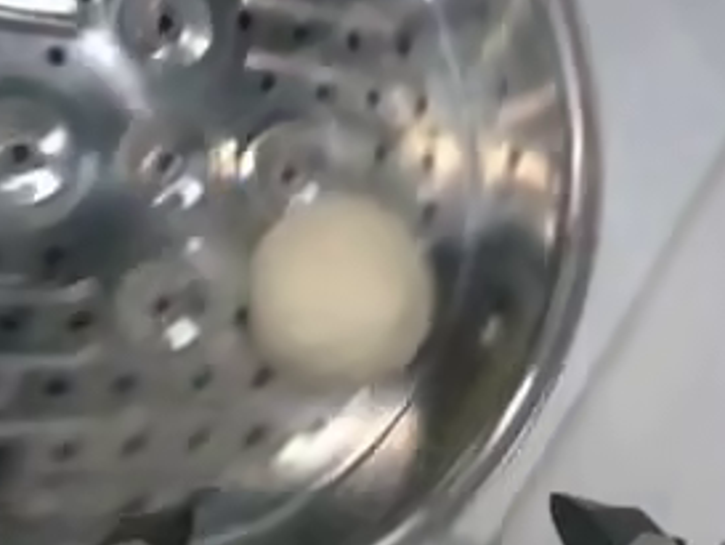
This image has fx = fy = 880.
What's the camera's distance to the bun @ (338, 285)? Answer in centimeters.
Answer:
30.8 centimeters
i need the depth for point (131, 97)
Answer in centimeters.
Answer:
32.2 centimeters
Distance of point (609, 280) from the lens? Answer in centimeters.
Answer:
64.0 centimeters
